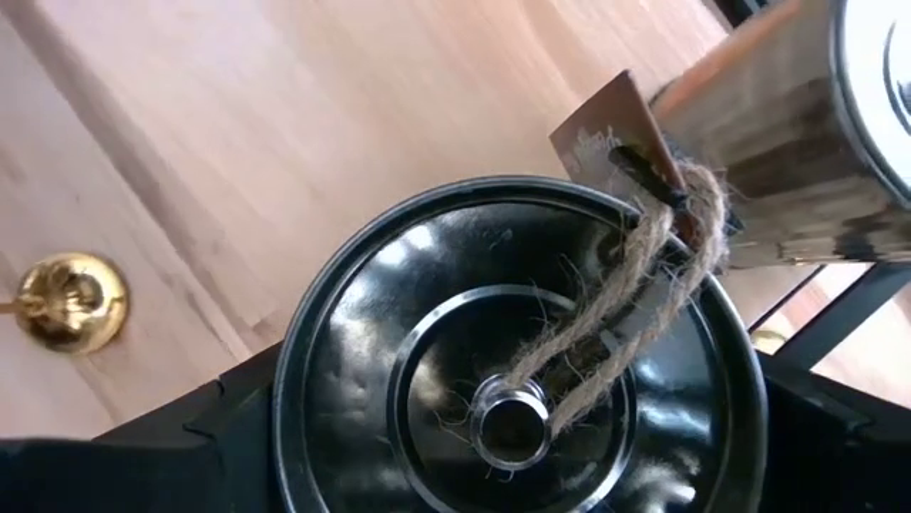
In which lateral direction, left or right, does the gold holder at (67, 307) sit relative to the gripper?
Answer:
From what I can see, left.
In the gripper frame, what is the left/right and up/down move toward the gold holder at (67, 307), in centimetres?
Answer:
Move 26.0 cm to the left and 7.4 cm down.
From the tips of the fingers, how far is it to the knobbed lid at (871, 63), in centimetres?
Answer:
I estimate 8.7 cm.
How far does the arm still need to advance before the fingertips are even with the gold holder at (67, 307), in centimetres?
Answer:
Approximately 16.1 cm.
